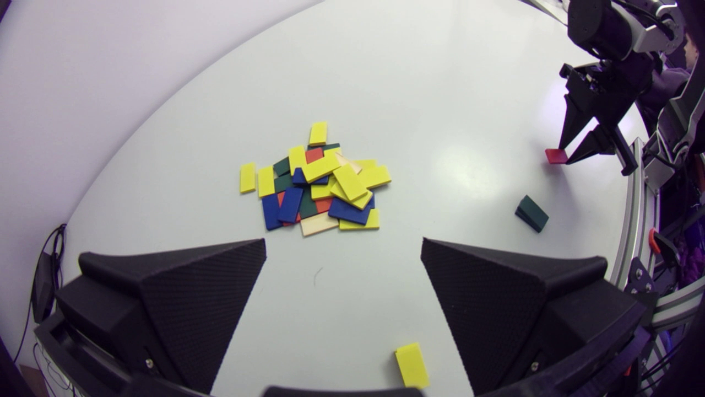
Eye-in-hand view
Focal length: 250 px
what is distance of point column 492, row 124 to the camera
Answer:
Estimated at 11.9 inches.
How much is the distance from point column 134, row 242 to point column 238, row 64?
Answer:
Straight line: 16.7 inches.
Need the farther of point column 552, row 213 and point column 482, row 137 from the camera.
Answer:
Point column 482, row 137 is further away.
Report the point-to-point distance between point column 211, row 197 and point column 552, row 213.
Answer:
Approximately 17.7 inches.
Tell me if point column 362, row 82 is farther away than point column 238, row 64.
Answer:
no
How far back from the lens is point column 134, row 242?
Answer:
About 11.8 inches.
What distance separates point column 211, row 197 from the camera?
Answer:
About 12.4 inches.
